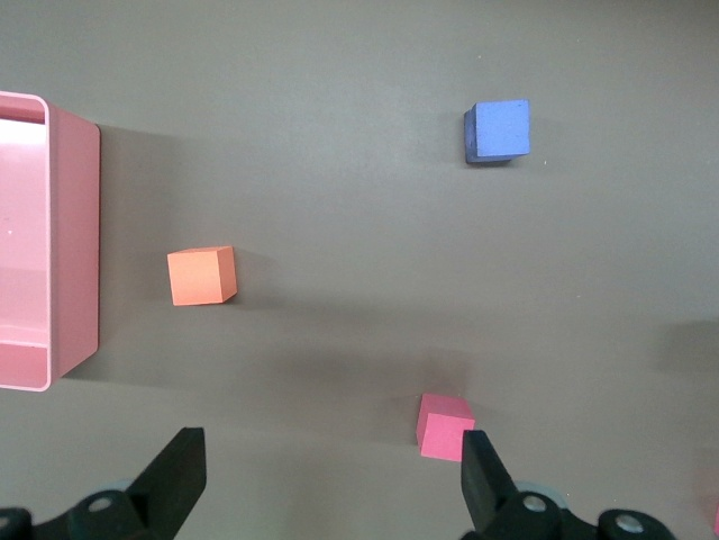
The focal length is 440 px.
Compute the depth of pixel 175,245 in camera coordinates.
=> The range from the camera to pixel 175,245 is 56.4 centimetres.
So which is further, pixel 589,70 or pixel 38,482?
=> Comparing how far pixel 589,70 and pixel 38,482 are from the camera, the farther is pixel 38,482.
Calculate the distance from pixel 649,372 to pixel 33,431.
=> The direct distance between pixel 649,372 and pixel 33,431 works out to 85.5 centimetres.
camera to pixel 649,372 distance pls
=> The image puts pixel 649,372 at a depth of 58.0 centimetres.
Is pixel 373,264 at less than 110 centimetres from the camera?
=> Yes.
How far into the scene is pixel 38,296, counting from the camera?
=> From where the picture was taken, pixel 38,296 is about 57.5 centimetres away.
Depth of pixel 33,431 from the viewer?
=> Pixel 33,431 appears at a camera distance of 60.8 centimetres.
